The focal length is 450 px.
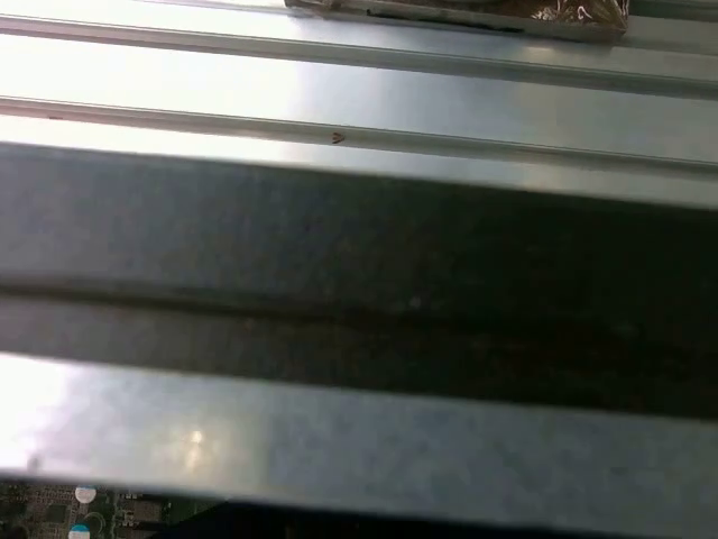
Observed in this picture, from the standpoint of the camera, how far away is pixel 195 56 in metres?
0.208

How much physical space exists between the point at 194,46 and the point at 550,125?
0.566 ft

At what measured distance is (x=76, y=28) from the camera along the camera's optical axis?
208mm

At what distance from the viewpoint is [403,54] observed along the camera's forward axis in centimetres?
20.9

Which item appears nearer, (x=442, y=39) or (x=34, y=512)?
(x=34, y=512)

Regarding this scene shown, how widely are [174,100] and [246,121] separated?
0.035m

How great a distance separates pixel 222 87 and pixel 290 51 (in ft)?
0.119

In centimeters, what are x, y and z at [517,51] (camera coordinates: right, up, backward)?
(7.7, 10.6, -20.9)

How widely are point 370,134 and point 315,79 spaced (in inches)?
1.44

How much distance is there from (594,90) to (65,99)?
24.8 centimetres

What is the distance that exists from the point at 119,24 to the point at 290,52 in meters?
0.081

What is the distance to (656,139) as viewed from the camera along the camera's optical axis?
207 millimetres

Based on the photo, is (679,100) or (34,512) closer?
(34,512)

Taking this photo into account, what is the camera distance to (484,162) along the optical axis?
0.684 ft

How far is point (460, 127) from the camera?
20.7 cm

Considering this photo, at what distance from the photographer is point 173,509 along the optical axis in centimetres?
16.7

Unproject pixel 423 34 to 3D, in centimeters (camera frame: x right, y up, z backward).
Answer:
(3.2, 11.4, -21.0)

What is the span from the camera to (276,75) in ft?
0.683

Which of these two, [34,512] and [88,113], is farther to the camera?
[88,113]

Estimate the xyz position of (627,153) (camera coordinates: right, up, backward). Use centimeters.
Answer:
(12.7, 5.7, -20.6)

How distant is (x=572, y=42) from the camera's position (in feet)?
0.691
